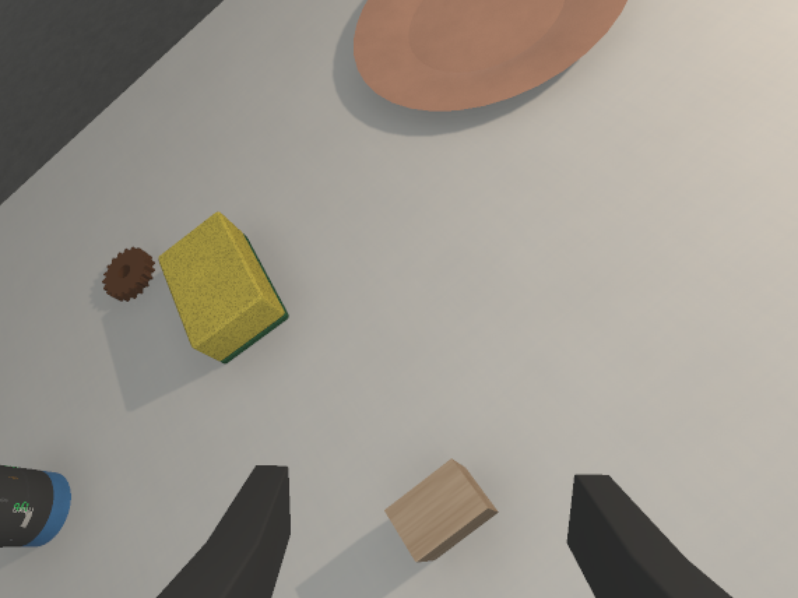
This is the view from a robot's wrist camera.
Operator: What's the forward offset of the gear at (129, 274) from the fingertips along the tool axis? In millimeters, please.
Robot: That'd be 323 millimeters.
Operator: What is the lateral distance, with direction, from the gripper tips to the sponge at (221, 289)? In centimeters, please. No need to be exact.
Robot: Should be 13 centimeters left.
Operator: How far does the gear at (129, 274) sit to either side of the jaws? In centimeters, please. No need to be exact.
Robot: 24 centimeters left.
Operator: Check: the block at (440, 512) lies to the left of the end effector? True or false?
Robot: False
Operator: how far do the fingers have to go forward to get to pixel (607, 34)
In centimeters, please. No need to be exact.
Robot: 30 centimeters more.
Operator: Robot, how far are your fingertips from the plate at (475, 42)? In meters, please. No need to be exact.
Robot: The fingertips are 0.39 meters from the plate at (475, 42).
